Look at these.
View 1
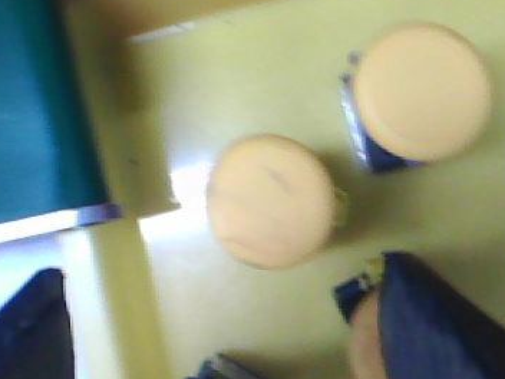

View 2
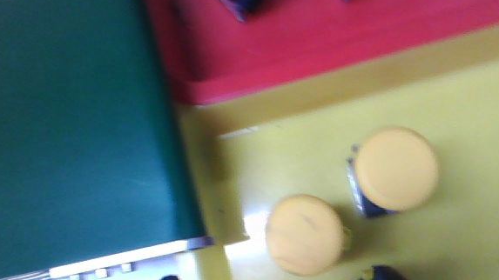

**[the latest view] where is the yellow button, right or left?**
right

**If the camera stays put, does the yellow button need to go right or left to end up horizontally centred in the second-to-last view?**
left

